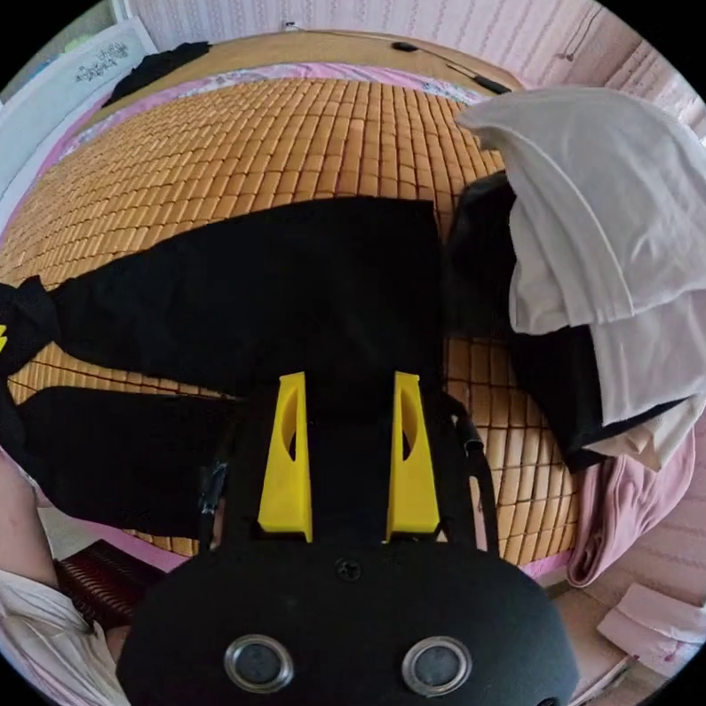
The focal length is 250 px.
**Estimate depth: the point at x=524, y=308. Measure in inches.**
5.4 in

**Depth of the point at x=535, y=322 from the viewer, in inches?**
5.4 in

**The point at x=258, y=301: more than 3 in from the lens or not?**
Yes

